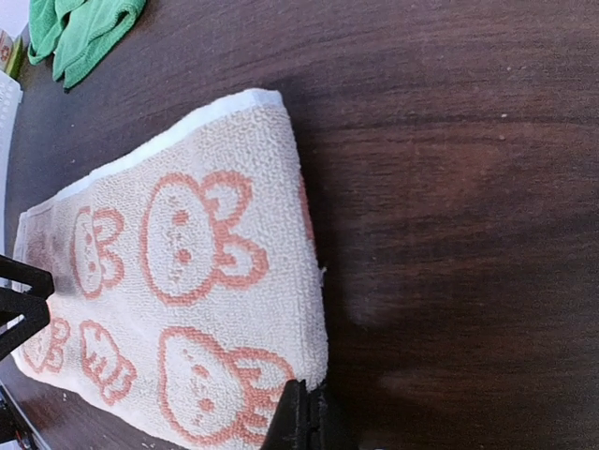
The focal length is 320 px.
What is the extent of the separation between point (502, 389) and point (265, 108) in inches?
4.50

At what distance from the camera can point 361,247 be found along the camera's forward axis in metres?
0.096

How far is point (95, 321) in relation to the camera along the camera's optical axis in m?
0.138

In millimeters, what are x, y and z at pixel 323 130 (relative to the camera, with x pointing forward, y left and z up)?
(103, -6, 31)

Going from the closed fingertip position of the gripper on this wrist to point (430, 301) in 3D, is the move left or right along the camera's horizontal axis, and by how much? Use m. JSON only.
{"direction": "right", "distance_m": 0.035}

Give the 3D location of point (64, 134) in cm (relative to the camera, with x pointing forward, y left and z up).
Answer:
(19.5, 19.1, 7.0)

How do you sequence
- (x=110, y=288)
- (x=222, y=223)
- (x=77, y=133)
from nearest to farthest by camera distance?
(x=222, y=223), (x=110, y=288), (x=77, y=133)

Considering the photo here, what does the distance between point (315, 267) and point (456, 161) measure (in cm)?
5.2

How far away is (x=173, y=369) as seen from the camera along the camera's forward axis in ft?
0.357

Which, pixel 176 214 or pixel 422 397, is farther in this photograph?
pixel 176 214

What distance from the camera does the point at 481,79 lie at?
0.081 meters

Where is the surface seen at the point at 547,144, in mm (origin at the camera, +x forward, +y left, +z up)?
(73, -72, 23)

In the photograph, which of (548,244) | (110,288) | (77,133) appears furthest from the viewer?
(77,133)

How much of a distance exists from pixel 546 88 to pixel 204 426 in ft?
0.547

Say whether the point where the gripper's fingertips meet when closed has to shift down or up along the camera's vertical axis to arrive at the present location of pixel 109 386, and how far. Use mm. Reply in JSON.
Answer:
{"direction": "down", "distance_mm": 29}

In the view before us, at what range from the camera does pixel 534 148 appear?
74 mm

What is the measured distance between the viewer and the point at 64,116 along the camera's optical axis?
0.200m

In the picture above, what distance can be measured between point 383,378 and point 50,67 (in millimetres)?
402

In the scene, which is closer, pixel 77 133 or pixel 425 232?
pixel 425 232

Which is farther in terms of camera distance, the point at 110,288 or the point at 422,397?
the point at 110,288

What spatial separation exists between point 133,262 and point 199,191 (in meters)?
0.049

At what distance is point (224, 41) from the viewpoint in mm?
125

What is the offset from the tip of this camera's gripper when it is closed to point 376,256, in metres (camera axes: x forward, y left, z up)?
(0.002, -0.020, 0.045)

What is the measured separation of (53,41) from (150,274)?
30.4 cm

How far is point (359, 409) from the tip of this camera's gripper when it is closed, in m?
0.019

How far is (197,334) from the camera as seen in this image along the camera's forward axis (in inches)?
4.07

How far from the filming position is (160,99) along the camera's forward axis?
5.53 inches
